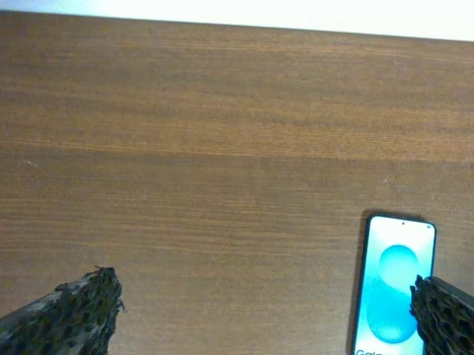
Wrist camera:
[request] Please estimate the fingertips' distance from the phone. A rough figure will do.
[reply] The Euclidean distance from the gripper fingertips to the phone is 288 mm.
